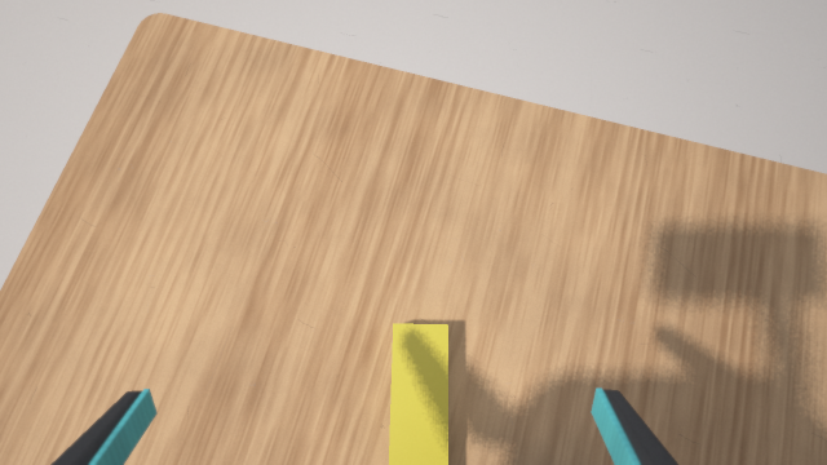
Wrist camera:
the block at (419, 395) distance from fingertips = 0.106 m
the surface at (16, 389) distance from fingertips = 0.225 m
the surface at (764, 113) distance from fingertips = 0.277 m
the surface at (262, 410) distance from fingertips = 0.140 m
